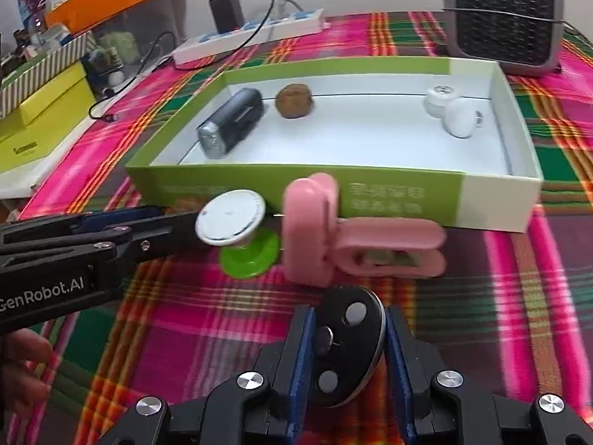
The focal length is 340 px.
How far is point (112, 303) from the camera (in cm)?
16.1
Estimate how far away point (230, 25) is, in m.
0.446
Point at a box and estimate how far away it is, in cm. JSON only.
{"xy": [370, 133], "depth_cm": 22.8}
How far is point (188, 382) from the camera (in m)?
0.127
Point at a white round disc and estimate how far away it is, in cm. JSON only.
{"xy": [230, 217], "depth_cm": 14.7}
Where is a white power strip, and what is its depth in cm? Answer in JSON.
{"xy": [306, 21], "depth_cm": 42.3}
